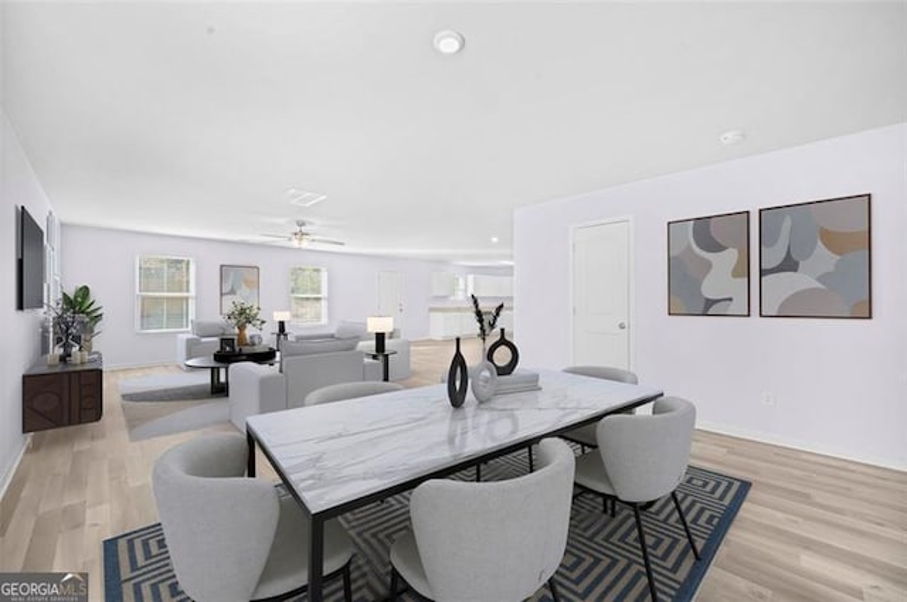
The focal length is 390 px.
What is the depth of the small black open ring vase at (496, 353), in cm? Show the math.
Opposite edges: (501, 327), (502, 375)
True span ~ 26.2 cm
Span in pixels = sqrt((502 - 501)**2 + (375 - 327)**2) = 48 px
Depth = focal length * true span / span in pixels = 390 * 26.2 / 48 = 212.9 cm
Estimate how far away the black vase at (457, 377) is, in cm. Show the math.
Opposite edges: (457, 336), (457, 408)
True span ~ 33.0 cm
Span in pixels = 408 - 336 = 72 px
Depth = focal length * true span / span in pixels = 390 * 33.0 / 72 = 178.8 cm
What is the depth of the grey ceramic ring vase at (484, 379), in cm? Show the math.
Opposite edges: (483, 360), (483, 403)
True span ~ 20.5 cm
Span in pixels = 403 - 360 = 43 px
Depth = focal length * true span / span in pixels = 390 * 20.5 / 43 = 185.9 cm
